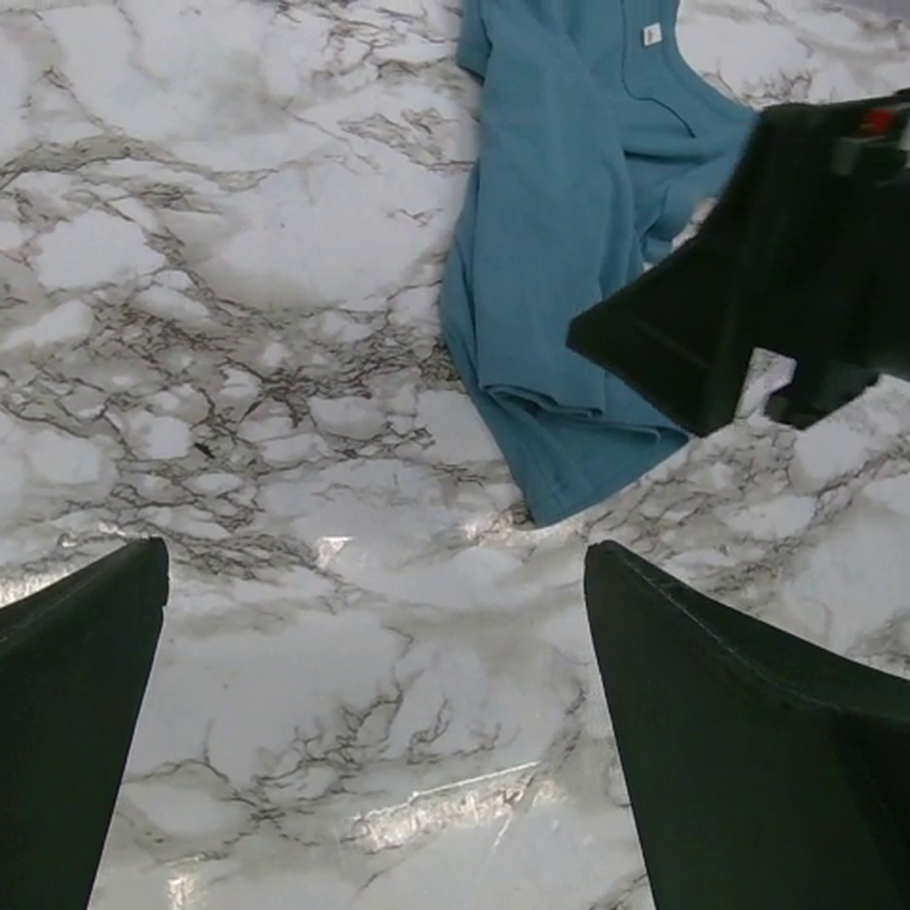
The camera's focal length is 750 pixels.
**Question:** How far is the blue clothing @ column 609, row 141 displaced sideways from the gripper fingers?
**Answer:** 0.131 m right

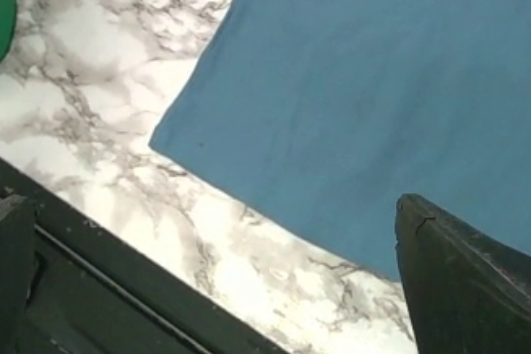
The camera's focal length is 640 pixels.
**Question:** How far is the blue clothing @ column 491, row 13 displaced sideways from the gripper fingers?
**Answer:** 0.166 m right

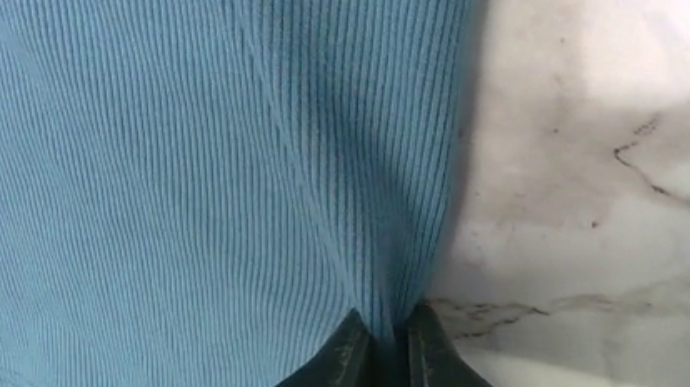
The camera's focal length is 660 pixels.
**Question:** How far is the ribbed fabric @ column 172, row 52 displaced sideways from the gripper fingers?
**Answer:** 0.044 m left

